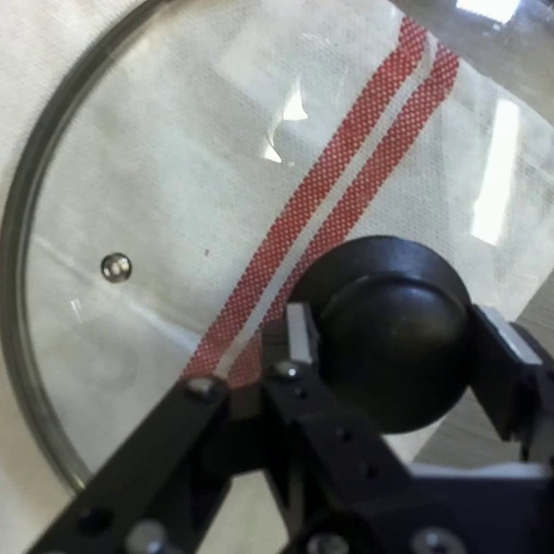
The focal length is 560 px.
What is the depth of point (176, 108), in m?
0.190
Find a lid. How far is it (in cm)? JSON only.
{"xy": [267, 129], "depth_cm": 19.3}
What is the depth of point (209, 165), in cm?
19.4
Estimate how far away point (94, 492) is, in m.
0.088
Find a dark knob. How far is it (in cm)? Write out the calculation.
Position in the image: (383, 291)
Edge pixels: (355, 240), (430, 422)
Apparent size = √((430 - 355)² + (422 - 240)²) = 197 px
True size ≈ 5.7 cm
Depth = focal length · true size / apparent size = 560 · 5.7 / 197 = 16.2 cm
